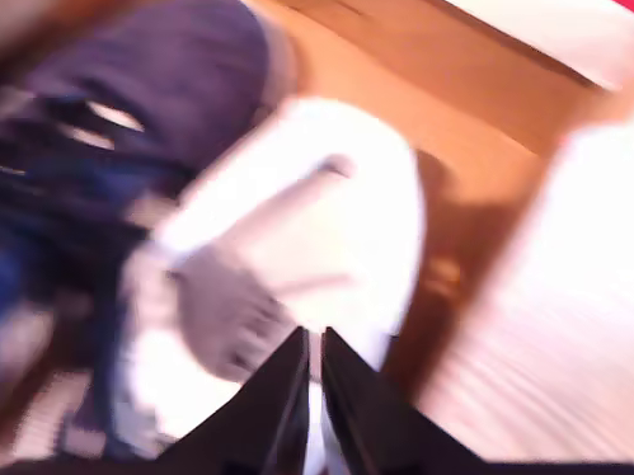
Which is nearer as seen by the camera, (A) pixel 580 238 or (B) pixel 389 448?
(B) pixel 389 448

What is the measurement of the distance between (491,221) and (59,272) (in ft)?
0.61

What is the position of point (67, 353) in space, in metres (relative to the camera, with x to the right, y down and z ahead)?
(-0.103, 0.048, 0.241)

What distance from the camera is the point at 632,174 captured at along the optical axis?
0.880 ft

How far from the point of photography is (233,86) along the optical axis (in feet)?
0.86

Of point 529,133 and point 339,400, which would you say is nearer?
point 339,400

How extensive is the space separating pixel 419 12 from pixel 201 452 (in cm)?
18.2

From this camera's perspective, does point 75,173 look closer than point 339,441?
No

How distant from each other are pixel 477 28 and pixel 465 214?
0.284 ft

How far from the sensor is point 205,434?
85 mm

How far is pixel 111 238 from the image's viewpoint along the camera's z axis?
23.6 centimetres

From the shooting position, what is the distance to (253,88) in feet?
0.87

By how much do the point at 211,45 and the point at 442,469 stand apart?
0.787 feet

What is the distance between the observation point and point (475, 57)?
0.22 m

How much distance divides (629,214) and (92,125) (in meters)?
0.24

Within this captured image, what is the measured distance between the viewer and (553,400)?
0.814 ft

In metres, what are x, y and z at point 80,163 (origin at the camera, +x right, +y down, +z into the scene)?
(-0.102, -0.032, 0.247)

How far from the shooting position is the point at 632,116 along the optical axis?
27.4 cm

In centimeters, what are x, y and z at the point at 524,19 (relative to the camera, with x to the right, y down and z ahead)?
(6.6, -6.9, 18.3)

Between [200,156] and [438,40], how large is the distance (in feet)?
0.37

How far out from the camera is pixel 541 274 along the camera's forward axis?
0.26 m
